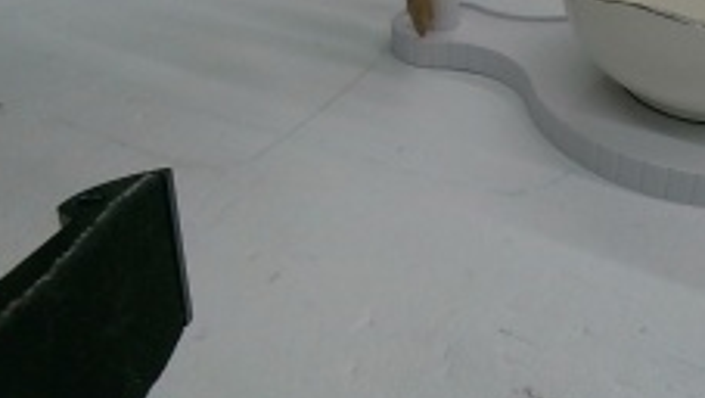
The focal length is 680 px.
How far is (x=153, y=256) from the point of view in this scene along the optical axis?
0.086 m

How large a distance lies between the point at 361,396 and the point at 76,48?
325 millimetres

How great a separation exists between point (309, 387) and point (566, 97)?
0.171 m

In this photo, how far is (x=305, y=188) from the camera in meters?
0.289

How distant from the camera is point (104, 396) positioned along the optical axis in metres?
0.075

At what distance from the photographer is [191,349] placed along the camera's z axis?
229mm

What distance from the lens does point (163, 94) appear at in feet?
1.219

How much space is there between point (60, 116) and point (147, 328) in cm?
31.4

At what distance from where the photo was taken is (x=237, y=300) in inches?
9.60

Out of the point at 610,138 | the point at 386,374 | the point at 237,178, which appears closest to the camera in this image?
the point at 386,374

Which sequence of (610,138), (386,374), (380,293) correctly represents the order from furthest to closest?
(610,138) → (380,293) → (386,374)

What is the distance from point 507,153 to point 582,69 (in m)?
0.063

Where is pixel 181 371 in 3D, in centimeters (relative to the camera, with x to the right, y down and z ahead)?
(-5.3, 5.4, 22.3)

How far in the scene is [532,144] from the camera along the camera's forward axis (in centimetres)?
29.4

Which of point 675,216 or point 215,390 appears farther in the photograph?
point 675,216

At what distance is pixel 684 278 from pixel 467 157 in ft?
0.348

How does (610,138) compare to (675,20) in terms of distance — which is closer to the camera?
(675,20)

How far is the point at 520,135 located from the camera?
0.988 ft

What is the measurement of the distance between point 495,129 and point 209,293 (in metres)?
0.146

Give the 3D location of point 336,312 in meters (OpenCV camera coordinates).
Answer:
(-0.005, 0.038, 0.233)

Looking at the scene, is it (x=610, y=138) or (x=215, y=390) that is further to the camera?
(x=610, y=138)

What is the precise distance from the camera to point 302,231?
0.879ft

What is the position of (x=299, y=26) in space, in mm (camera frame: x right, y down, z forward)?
(-32, -108, 424)
